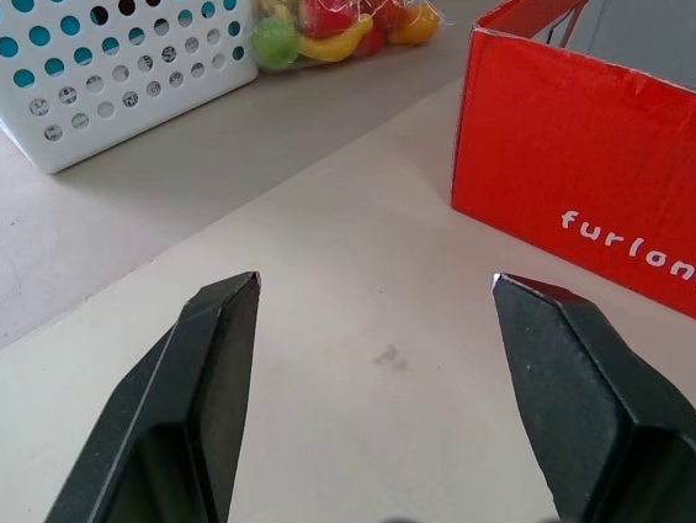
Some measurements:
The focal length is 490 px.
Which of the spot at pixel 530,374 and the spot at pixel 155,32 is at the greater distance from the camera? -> The spot at pixel 155,32.
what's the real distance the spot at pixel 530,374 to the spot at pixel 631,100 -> 105 millimetres.
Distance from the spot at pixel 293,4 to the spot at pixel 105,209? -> 167 millimetres.
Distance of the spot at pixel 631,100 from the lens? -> 145 millimetres.
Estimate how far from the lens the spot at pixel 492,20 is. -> 175 millimetres.
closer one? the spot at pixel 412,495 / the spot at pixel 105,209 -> The spot at pixel 412,495.
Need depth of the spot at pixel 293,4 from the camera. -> 290 millimetres.
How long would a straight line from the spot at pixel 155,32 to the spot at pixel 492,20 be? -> 170 millimetres.
